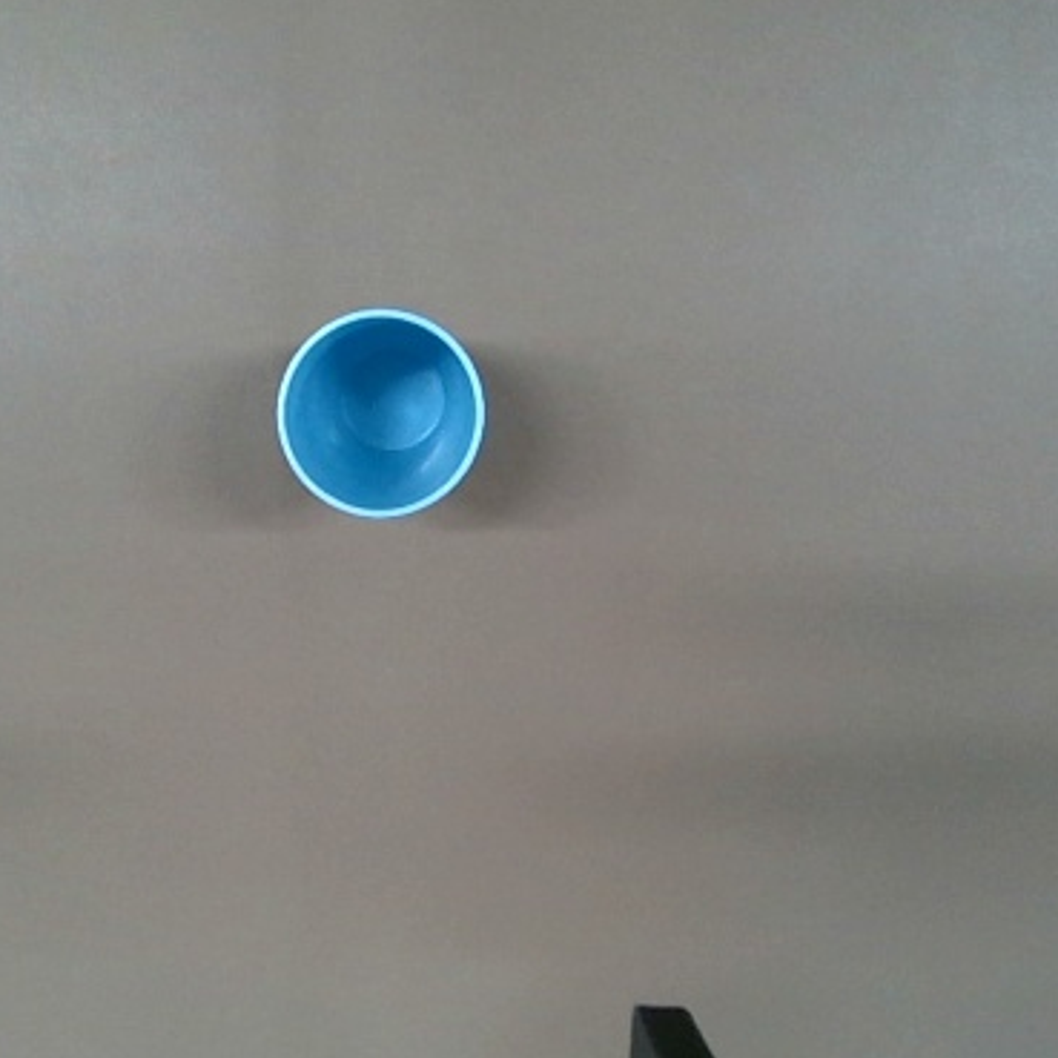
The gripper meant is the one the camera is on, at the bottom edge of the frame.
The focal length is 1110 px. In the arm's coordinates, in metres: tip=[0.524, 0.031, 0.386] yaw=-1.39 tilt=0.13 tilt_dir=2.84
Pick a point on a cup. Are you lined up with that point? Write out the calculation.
Cup: at (377, 394)
Where the gripper would land: (407, 564)
Gap right in the picture: about -0.014 m
Gap up in the picture: about 0.082 m
Picture right, in the arm's axes = (cos(yaw), sin(yaw)) = (cos(-1.39), sin(-1.39)) = (0.180, -0.984)
Picture up, in the arm's axes = (-sin(yaw), cos(yaw)) = (0.984, 0.180)
Move = gap right * picture right + gap up * picture up = -0.014 * (0.180, -0.984) + 0.082 * (0.984, 0.180) = (0.078, 0.029) m
Target = tip + move = (0.524, 0.031) + (0.078, 0.029) = (0.602, 0.060) m
Distance to move = sqrt(0.078^2 + 0.029^2) = 0.083 m
Lined up (within 0.02 m)? 0.083 >= 0.02, so no
